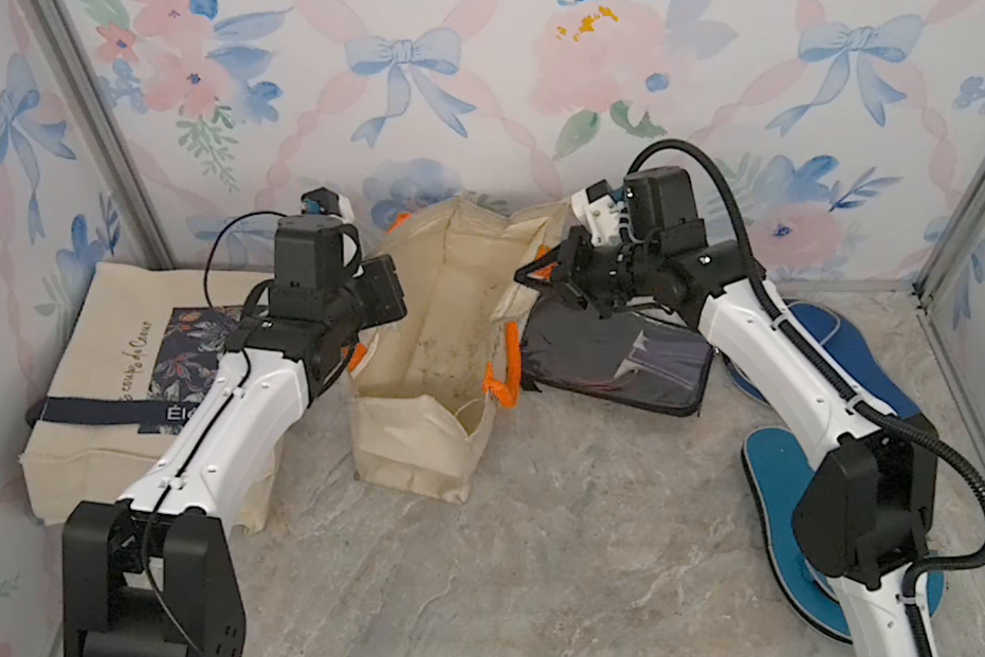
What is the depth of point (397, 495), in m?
1.005
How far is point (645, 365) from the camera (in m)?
1.102
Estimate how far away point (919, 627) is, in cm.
62.9
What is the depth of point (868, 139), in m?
1.061
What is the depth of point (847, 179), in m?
1.125
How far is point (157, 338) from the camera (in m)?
0.997
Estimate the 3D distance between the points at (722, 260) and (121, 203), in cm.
83.6
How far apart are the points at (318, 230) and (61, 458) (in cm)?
40.9
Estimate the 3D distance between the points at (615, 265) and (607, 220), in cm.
8.6
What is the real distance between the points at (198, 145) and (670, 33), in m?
0.638
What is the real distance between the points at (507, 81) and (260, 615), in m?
0.716
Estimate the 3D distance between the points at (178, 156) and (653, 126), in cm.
64.6
